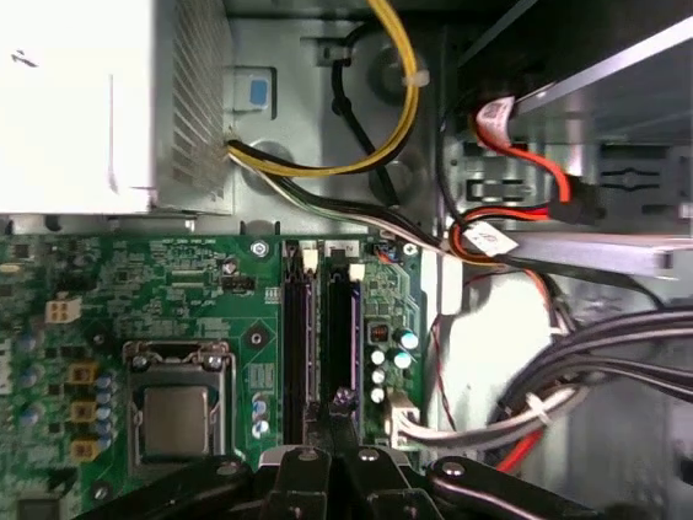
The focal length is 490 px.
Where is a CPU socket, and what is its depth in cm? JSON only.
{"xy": [181, 381], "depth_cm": 22.9}
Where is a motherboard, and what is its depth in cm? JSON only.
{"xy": [82, 365], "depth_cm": 22.4}
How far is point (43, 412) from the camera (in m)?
0.231
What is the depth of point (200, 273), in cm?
23.3
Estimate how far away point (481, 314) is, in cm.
25.2
